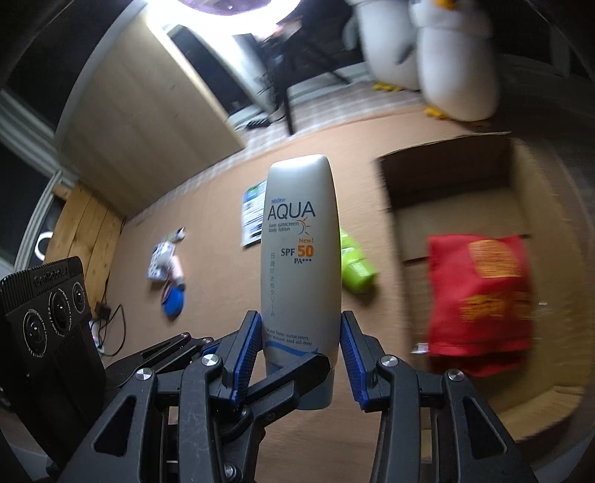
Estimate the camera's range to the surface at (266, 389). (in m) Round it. around 0.08 m
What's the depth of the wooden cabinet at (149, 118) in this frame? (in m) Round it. around 0.36 m
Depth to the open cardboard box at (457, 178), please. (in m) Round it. around 0.20 m
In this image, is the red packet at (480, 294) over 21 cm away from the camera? no
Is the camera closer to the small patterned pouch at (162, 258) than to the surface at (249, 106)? yes
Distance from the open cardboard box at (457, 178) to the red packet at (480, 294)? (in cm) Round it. around 14 cm
